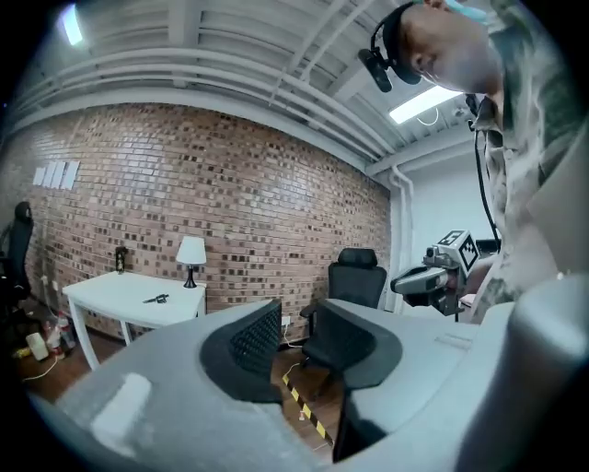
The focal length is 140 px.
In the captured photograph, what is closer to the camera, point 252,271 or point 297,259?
point 252,271

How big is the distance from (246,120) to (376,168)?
1795 mm

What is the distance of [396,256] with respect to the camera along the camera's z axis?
2.018m

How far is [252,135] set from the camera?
1.160 m

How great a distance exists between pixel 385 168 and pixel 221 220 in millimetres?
2121

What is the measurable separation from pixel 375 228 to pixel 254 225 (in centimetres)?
176.8

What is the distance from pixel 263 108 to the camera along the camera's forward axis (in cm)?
120.7

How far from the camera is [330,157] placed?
1.603m

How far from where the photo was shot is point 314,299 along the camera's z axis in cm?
140.3

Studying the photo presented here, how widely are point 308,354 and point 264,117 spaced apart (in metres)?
2.127

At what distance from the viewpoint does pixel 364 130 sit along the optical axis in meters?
1.270

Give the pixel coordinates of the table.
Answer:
[101, 292]

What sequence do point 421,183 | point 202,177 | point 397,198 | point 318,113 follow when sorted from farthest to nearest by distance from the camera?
point 397,198 → point 421,183 → point 318,113 → point 202,177

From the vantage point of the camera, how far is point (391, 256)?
2085 millimetres

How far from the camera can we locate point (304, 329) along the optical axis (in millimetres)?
1333

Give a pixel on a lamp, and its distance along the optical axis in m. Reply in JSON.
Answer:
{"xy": [191, 250], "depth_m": 0.780}

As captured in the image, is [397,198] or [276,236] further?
[397,198]

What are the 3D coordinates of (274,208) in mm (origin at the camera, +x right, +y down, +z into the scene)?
(-195, -232, 1244)

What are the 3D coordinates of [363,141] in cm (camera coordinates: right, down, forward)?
(81.9, -113.6, 142.0)
